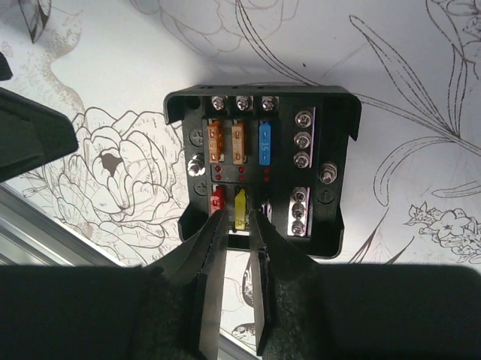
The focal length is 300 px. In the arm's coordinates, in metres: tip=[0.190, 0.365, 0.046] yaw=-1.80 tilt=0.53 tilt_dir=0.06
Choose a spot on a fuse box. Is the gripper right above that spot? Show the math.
Fuse box: at (266, 146)
Where the gripper would land: (234, 210)
Gap right in the image ≈ 0.016 m
Gap up in the image ≈ 0.037 m
Image right, in the arm's axes = (cos(yaw), sin(yaw)) = (cos(-1.80), sin(-1.80)) = (-0.227, -0.974)
Image up, in the arm's axes = (-sin(yaw), cos(yaw)) = (0.974, -0.227)
Move = gap right · image right + gap up · image up = 0.016 · (-0.227, -0.974) + 0.037 · (0.974, -0.227) = (0.032, -0.024) m
Target = tip + move = (0.190, 0.365) + (0.032, -0.024) = (0.222, 0.341) m
Length of the move = √(0.032² + (-0.024)²) = 0.040 m
Lined up (within 0.02 m)? 0.040 ≥ 0.02, so no
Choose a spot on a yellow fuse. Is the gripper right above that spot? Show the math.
Yellow fuse: at (241, 199)
Where the gripper would land: (234, 210)
Gap right in the image ≈ 0.004 m
Gap up in the image ≈ 0.007 m
Image right, in the arm's axes = (cos(yaw), sin(yaw)) = (cos(-1.80), sin(-1.80)) = (-0.227, -0.974)
Image up, in the arm's axes = (-sin(yaw), cos(yaw)) = (0.974, -0.227)
Move = gap right · image right + gap up · image up = 0.004 · (-0.227, -0.974) + 0.007 · (0.974, -0.227) = (0.006, -0.005) m
Target = tip + move = (0.190, 0.365) + (0.006, -0.005) = (0.196, 0.360) m
Length of the move = √(0.006² + (-0.005)²) = 0.008 m
Lined up (within 0.02 m)? 0.008 < 0.02, so yes
